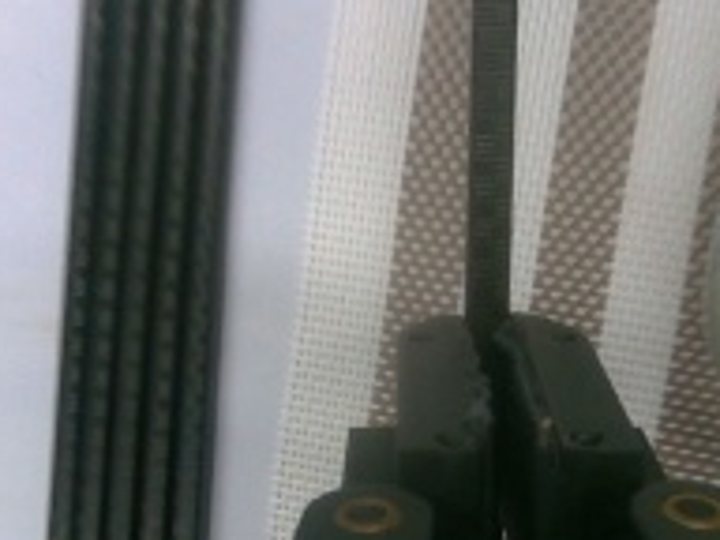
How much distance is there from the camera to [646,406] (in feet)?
0.407

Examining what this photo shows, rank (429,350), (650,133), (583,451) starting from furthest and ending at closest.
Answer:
(650,133) → (429,350) → (583,451)

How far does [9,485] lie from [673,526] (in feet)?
0.395

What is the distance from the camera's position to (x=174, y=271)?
13.6 cm

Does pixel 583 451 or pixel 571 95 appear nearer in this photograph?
pixel 583 451

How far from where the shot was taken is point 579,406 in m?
0.079

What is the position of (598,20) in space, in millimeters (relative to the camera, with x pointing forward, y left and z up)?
(123, -36, 37)

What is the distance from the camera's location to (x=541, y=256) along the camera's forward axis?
126mm

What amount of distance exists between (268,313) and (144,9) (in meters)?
0.052

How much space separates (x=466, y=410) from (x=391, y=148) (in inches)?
2.32

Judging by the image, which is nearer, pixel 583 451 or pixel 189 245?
pixel 583 451

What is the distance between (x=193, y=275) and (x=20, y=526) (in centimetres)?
5.7

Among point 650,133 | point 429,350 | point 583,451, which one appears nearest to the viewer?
point 583,451

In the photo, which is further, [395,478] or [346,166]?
[346,166]

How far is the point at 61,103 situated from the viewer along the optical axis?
0.460ft

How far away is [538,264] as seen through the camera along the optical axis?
12.6 centimetres

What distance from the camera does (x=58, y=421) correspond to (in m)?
0.141

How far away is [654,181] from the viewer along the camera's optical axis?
123 mm

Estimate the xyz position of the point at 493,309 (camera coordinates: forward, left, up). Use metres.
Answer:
(0.099, -0.016, -0.005)

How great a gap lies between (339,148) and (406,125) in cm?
1.1

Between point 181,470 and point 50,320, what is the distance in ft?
0.112

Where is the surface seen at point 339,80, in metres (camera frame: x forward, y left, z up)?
(0.131, 0.003, 0.030)

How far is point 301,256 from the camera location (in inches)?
5.26
